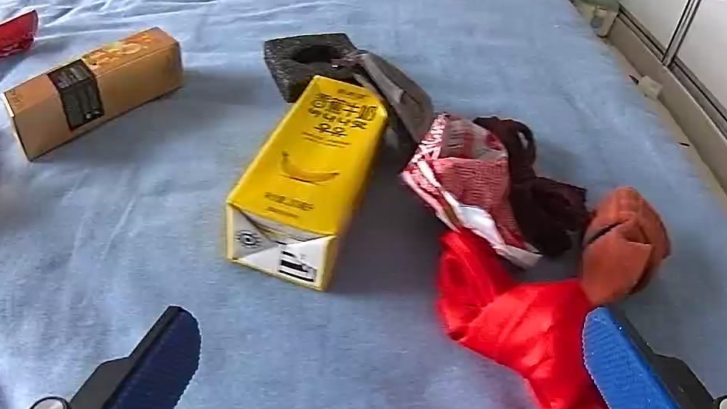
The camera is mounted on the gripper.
Q: With the gripper camera view in mind, would the yellow banana carton at pixel [292, 206] be narrower than 8 cm?
A: yep
Q: Relative to the red cloth at pixel [529, 329], how far left/right, up/down and forward/back is the red tube wrapper at pixel [11, 37], using the camera's directions? (Unit: centimetres)
A: left 38.8, up 17.9 and forward 14.7
Q: Toward the red-white snack bag at pixel [460, 164]: must the red tube wrapper shift left or right in the frame?
A: right
Q: Is the red cloth at pixel [529, 329] to the left or right of the yellow banana carton at pixel [292, 206] in the image?
A: right
Q: Which way, closer to the camera or farther from it, must the red tube wrapper be carried to arrive at the red-white snack bag at pixel [460, 164]?
A: closer
Q: Which way does the red tube wrapper need to move relative to the camera to reach the yellow banana carton at pixel [292, 206], farther or closer?
A: closer
